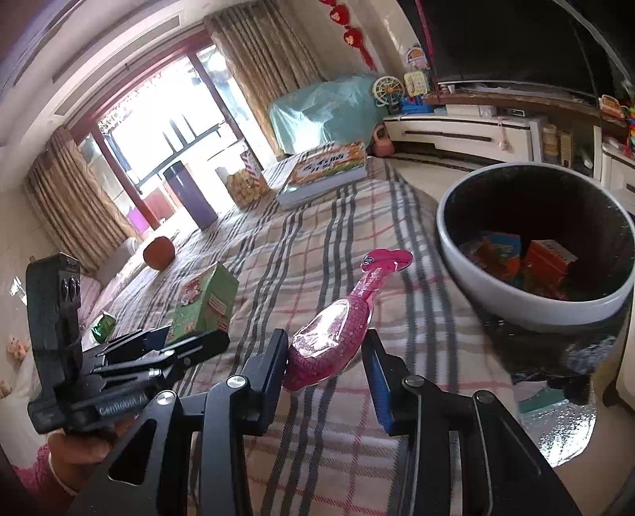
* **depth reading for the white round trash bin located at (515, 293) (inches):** 4.1
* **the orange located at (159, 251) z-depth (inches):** 20.0
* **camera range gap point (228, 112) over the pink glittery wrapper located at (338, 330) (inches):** 74.9
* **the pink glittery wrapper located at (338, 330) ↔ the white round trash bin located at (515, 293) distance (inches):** 4.0
